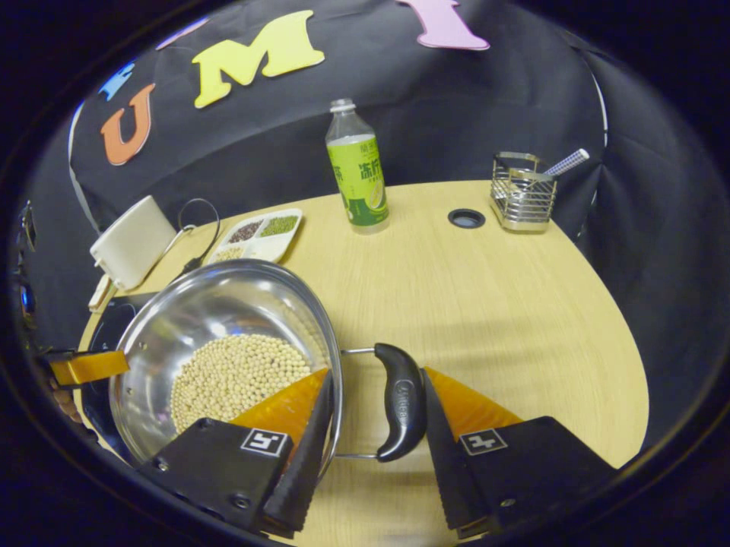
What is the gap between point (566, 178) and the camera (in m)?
0.467

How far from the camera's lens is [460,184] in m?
0.428

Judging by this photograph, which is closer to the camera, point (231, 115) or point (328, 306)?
point (328, 306)

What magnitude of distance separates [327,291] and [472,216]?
0.244 metres

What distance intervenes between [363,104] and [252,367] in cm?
59.5

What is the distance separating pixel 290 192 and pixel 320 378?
59.4 cm

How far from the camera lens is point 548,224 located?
10.42 inches

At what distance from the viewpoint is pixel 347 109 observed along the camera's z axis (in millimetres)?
229

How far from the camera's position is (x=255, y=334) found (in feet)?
0.757

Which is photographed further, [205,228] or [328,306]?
[205,228]

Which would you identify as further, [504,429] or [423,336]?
[423,336]

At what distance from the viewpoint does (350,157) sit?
0.261 meters

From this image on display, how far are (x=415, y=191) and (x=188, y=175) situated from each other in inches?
25.13

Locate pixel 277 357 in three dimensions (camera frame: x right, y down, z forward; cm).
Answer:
(-8.2, 8.8, 20.6)

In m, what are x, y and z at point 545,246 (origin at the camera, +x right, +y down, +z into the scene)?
(0.238, -0.042, 0.258)

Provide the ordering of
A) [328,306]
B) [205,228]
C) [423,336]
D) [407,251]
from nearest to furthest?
[423,336], [328,306], [407,251], [205,228]

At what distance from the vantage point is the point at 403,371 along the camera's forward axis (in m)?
0.115

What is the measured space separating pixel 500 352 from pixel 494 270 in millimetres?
113

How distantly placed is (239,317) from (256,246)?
0.166m

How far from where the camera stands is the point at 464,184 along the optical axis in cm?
42.7

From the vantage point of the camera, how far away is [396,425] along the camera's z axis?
0.094 meters

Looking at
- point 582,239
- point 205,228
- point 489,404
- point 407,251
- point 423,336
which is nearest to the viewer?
point 489,404

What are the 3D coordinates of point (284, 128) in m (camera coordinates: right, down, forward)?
(-0.196, -0.397, 0.472)
